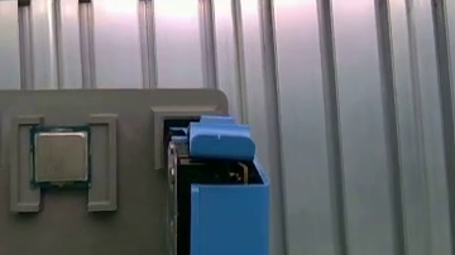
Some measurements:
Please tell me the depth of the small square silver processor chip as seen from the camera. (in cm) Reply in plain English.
Maybe 29.8 centimeters.

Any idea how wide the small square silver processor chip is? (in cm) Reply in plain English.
I'd put it at 3.3 centimeters.

